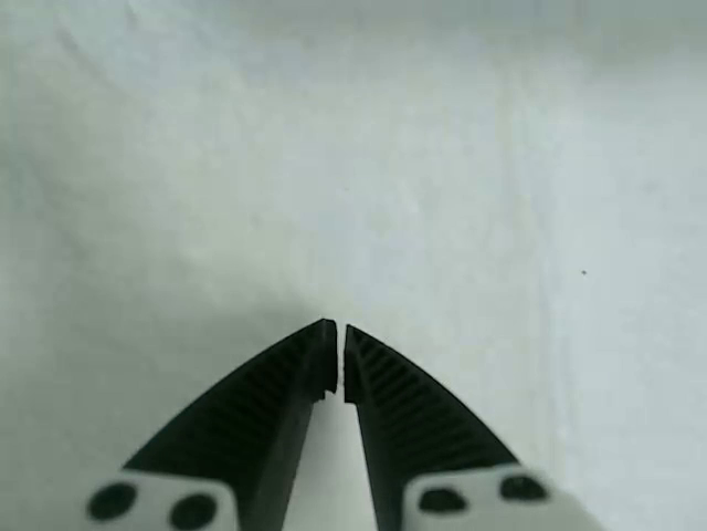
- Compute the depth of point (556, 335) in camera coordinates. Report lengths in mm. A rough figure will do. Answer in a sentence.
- In this image, the depth of point (556, 335) is roughly 141 millimeters.
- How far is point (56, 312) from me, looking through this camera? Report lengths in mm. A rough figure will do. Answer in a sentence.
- In camera coordinates, point (56, 312) has a depth of 136 millimeters.
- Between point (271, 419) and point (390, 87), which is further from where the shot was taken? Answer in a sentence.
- Between point (390, 87) and point (271, 419), the greater distance from the camera belongs to point (390, 87).
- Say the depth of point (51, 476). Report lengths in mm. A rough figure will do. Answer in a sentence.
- The estimated depth of point (51, 476) from the camera is 131 millimeters.
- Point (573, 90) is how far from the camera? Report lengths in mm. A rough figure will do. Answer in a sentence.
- From the lens, point (573, 90) is about 148 millimeters away.
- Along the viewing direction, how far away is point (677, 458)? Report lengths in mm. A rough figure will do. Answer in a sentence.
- Point (677, 458) has a depth from the camera of 138 millimeters.
